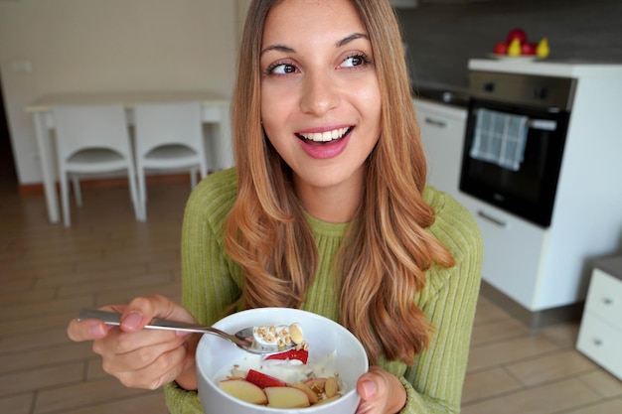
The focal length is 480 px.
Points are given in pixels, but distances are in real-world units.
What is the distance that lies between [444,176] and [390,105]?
81.4 inches

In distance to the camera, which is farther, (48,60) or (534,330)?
(48,60)

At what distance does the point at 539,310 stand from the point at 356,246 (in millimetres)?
1644

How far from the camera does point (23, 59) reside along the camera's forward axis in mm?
3822

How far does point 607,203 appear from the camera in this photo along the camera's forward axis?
6.82 feet

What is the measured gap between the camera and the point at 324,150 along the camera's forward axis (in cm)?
72

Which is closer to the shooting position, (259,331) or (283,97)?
(259,331)

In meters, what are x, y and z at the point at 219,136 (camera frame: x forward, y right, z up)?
(4.19, -0.80, 0.62)

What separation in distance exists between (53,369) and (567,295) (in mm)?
2191

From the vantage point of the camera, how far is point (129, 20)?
398 centimetres

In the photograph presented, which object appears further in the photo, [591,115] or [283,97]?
[591,115]

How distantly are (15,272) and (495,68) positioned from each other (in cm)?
273

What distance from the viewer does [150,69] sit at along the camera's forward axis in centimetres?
414

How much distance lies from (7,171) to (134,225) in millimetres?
2241

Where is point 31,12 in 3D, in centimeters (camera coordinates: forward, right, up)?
(375, -218, 152)

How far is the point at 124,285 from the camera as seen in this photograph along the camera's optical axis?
8.18 feet

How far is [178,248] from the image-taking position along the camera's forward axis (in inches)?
116

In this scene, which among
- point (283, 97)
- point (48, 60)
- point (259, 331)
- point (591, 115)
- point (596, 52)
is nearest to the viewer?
point (259, 331)

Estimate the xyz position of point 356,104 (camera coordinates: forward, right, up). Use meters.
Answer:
(0.72, 0.07, 0.15)

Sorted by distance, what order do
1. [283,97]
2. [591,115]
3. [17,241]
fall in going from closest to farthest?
[283,97] → [591,115] → [17,241]

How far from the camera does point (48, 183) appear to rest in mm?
3355

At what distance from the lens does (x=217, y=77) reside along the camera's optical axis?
4.32 metres

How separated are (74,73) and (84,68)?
10cm
